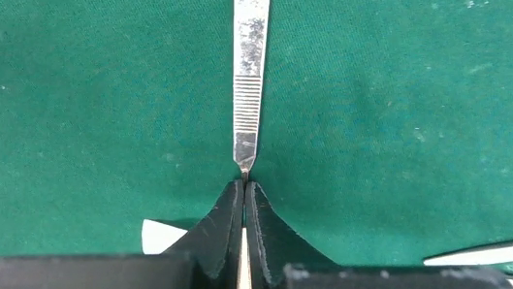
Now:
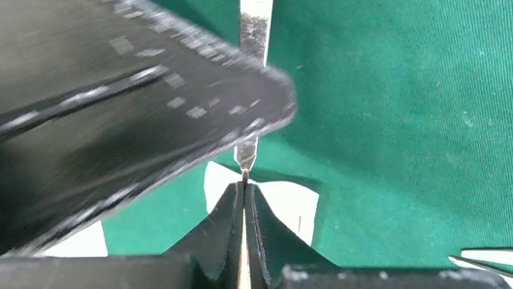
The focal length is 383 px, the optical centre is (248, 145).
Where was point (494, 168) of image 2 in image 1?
[448, 177]
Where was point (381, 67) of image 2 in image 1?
[329, 93]
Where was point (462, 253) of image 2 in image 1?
[424, 262]
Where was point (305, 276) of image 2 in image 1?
on the gripper
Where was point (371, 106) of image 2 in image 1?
[323, 134]
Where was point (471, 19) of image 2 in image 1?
[416, 35]
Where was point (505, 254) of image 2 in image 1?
[463, 256]
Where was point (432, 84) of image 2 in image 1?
[384, 104]
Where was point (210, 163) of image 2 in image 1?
[145, 222]
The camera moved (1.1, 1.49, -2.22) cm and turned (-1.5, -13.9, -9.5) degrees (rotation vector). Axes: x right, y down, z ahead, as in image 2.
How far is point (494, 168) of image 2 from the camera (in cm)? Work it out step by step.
In image 1: (448, 177)
Lens distortion: small
With the camera's turn undone = (448, 177) rotated by (1.5, 13.9, 9.5) degrees = (576, 219)
Parallax in x = 576 − 494 = 82 px
Pixels from centre = 576 − 248 = 328 px
Depth = (focal length × move right − pixels from centre × move ahead) / parallax = (383 × 1.1 − 328 × (-2.22)) / 82 = (421.3 − (-728.16)) / 82 = 1149.46 / 82 = 14.0 cm
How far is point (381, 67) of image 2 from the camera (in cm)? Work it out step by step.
In image 1: (329, 93)
Lens distortion: small
With the camera's turn undone = (329, 93) rotated by (1.5, 13.9, 9.5) degrees = (443, 101)
Parallax in x = 443 − 381 = 62 px
Pixels from centre = 443 − 248 = 195 px
Depth = (focal length × move right − pixels from centre × move ahead) / parallax = (383 × 1.1 − 195 × (-2.22)) / 62 = (421.3 − (-432.9)) / 62 = 854.2 / 62 = 13.8 cm
